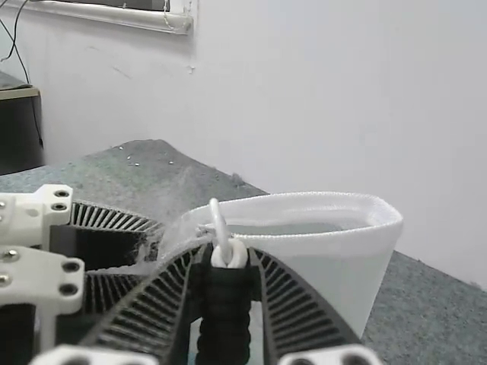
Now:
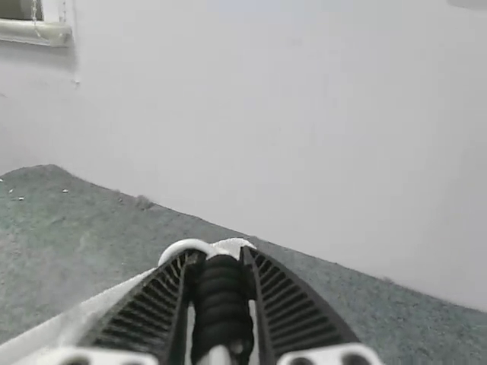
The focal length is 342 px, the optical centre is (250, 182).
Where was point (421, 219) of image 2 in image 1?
out of view
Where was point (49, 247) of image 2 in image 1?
[158, 207]
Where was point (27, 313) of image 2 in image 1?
hidden
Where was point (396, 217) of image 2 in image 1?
out of view
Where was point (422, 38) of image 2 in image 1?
out of view
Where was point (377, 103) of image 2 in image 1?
out of view
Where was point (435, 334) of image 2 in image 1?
out of view
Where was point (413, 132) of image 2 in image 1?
out of view
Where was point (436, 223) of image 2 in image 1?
out of view
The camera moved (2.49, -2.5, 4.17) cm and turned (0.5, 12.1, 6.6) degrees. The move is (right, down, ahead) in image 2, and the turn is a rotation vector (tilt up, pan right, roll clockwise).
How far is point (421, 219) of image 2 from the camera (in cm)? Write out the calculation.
In image 1: out of view, so can't triangulate
Depth by eye ≈ 48.5 cm
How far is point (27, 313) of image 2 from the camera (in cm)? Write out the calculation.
In image 1: hidden, so can't triangulate
Depth by eye ≈ 43.2 cm
